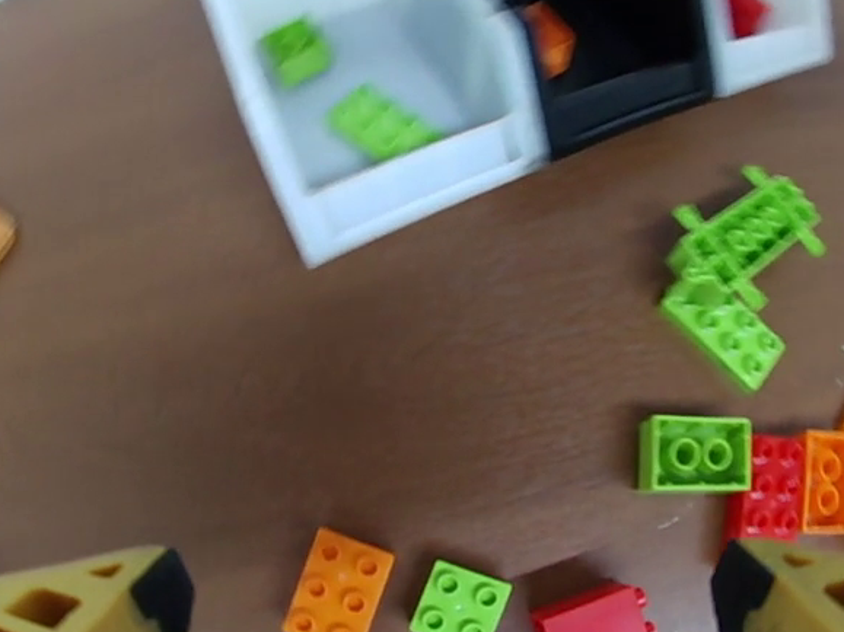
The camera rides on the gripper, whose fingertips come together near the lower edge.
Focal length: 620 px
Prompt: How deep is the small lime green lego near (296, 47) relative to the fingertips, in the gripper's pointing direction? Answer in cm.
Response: 28.2

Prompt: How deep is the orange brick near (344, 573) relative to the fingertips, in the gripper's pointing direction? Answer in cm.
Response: 8.8

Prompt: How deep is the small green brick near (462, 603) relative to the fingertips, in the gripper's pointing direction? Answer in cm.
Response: 7.8

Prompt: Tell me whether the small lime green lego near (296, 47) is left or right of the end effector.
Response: left

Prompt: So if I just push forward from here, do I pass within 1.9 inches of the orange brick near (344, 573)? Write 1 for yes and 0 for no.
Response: 0

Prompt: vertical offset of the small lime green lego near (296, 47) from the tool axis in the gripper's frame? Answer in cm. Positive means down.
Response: -6.4

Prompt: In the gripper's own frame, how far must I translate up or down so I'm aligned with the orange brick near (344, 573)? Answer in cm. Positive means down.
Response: 11.3

